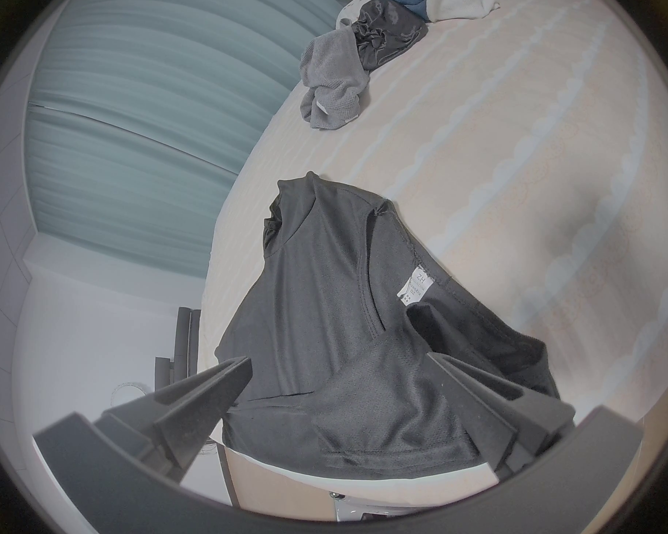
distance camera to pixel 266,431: 242mm
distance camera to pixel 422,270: 140mm
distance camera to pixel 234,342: 397mm
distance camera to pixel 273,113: 1101mm
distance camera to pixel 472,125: 126mm
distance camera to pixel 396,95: 207mm
